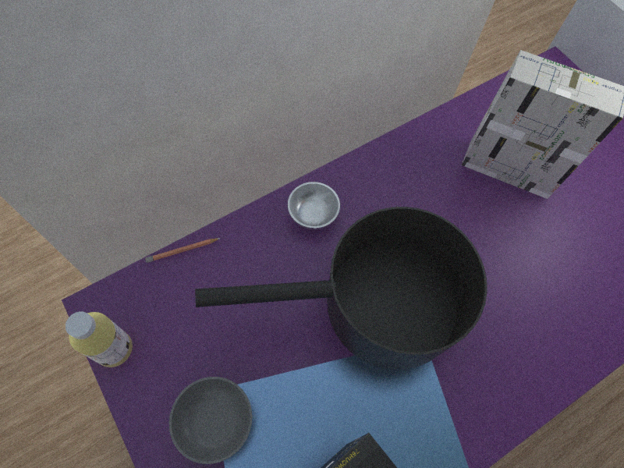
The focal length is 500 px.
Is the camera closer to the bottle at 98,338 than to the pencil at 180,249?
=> Yes.
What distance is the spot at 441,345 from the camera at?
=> 71.6cm.
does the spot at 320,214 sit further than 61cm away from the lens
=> Yes.
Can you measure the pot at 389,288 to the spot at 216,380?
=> 28.0cm.
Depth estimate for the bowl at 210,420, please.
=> 66.2cm.
